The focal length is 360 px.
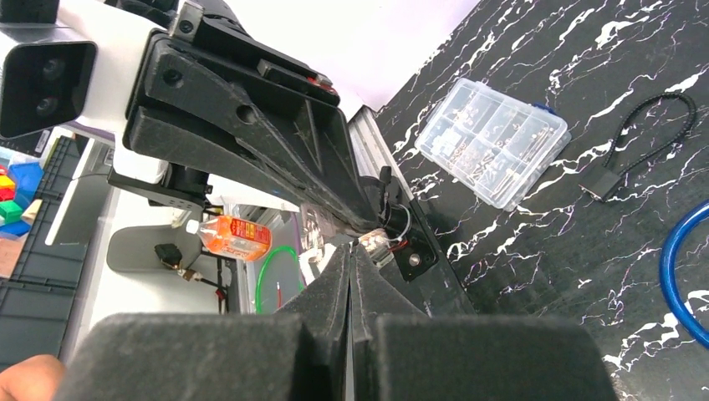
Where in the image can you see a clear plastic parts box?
(494, 142)

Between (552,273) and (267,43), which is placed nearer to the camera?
(552,273)

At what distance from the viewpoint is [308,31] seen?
669 mm

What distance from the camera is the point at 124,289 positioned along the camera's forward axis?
7.275 feet

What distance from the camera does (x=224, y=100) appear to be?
0.16m

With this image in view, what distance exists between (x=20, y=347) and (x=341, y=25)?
2212 millimetres

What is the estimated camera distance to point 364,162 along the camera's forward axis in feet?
2.54

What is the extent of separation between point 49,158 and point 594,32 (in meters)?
3.00

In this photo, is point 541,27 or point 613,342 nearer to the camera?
point 613,342

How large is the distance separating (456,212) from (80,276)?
2362mm

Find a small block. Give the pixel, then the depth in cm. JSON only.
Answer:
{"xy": [648, 138], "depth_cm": 40.5}

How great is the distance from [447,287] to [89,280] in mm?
2341

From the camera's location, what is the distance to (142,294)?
227.9 centimetres

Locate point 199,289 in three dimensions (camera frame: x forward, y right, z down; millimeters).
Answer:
(2595, -1119, 614)

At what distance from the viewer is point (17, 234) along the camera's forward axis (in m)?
2.09

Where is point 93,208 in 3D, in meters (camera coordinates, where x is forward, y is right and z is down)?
(0.870, -0.635, 0.010)

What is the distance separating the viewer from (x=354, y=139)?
82.6 cm

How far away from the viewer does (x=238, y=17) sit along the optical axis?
0.62 m

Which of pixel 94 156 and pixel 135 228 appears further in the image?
pixel 135 228
